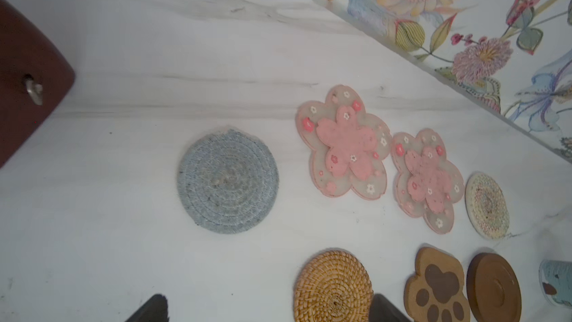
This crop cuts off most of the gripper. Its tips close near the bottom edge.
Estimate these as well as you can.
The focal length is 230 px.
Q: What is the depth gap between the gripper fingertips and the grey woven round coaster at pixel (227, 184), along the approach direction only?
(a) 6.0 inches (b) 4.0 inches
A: (a) 6.0 inches
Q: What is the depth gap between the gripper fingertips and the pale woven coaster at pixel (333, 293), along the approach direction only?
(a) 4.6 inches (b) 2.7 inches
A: (a) 4.6 inches
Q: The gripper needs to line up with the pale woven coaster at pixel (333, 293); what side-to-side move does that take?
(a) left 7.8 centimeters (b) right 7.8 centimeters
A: (b) right 7.8 centimeters
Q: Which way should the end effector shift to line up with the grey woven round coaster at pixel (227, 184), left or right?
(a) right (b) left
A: (b) left
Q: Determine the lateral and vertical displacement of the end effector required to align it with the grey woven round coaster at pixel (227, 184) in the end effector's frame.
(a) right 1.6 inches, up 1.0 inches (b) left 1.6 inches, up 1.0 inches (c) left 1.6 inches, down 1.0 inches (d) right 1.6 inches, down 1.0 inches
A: (c) left 1.6 inches, down 1.0 inches
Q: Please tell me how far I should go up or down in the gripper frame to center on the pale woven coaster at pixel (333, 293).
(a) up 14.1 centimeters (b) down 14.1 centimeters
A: (b) down 14.1 centimeters
